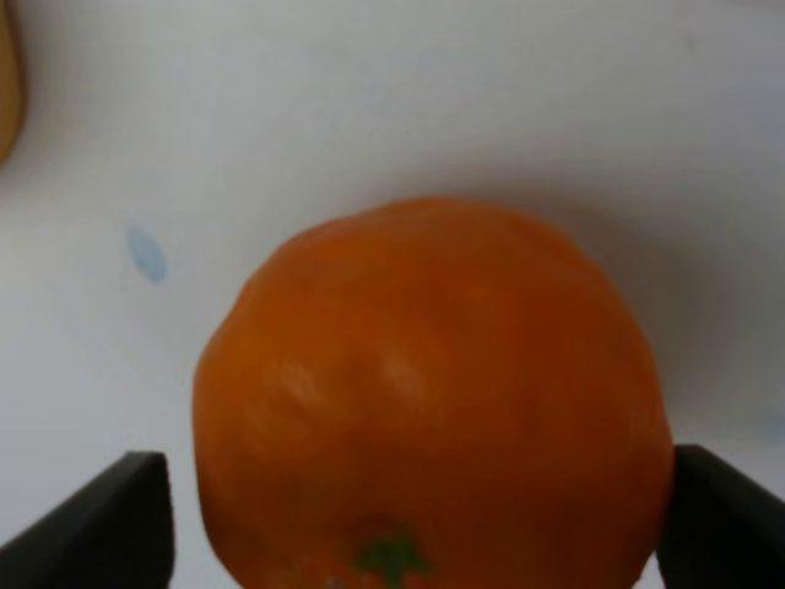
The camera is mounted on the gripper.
Give the up/down error between the gripper's forward axis and the orange seen at (429, 393), measured in the wrist camera view.
Answer:
31 mm up
